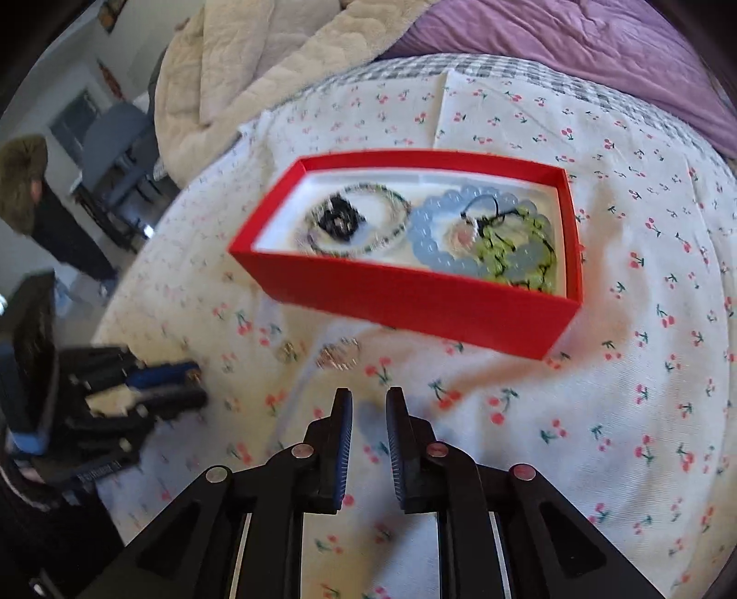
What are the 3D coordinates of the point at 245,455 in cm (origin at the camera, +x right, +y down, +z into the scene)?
(-7.4, 7.9, 14.6)

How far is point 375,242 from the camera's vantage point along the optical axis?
14.3cm

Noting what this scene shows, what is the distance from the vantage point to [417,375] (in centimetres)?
13.9

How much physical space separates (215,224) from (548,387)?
340 mm

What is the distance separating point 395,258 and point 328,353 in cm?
6.5

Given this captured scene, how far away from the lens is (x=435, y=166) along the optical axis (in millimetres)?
148

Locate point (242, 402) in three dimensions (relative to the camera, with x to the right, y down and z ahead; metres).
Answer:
(-0.081, 0.050, 0.164)

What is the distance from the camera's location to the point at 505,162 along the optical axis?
0.126 metres

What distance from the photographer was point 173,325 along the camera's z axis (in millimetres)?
220

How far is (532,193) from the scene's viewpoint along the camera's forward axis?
0.125 meters

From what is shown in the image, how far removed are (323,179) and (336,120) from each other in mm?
191

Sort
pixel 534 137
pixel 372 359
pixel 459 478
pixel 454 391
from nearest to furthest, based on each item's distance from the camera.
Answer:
pixel 459 478 → pixel 454 391 → pixel 372 359 → pixel 534 137

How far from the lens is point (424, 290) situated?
0.112m

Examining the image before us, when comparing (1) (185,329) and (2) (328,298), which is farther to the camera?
(1) (185,329)

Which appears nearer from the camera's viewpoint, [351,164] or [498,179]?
[498,179]

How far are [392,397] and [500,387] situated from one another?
55mm

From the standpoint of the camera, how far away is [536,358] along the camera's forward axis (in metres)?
0.125

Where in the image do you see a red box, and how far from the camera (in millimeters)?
(414,300), 123 millimeters

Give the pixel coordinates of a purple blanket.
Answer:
(575, 41)

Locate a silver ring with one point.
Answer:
(338,357)

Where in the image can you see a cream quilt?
[258, 60]

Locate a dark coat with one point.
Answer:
(32, 197)
